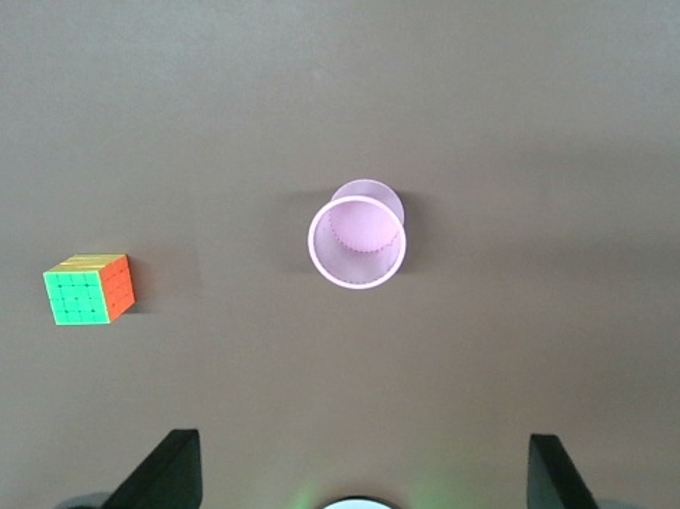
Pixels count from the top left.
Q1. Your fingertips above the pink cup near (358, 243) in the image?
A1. No.

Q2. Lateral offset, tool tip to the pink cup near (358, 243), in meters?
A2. 0.035 m to the left.

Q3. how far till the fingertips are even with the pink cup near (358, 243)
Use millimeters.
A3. 446 mm.

